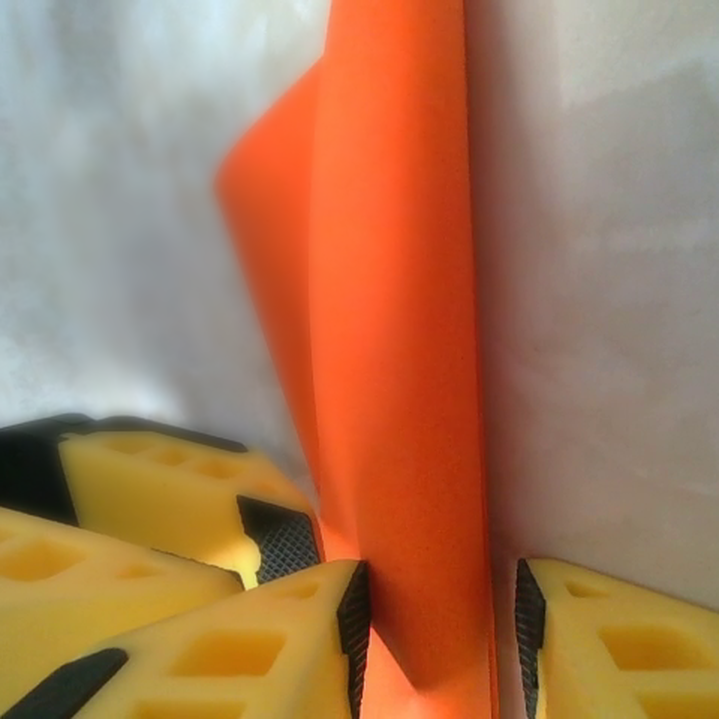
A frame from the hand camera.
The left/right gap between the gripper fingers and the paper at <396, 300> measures 6 mm left.
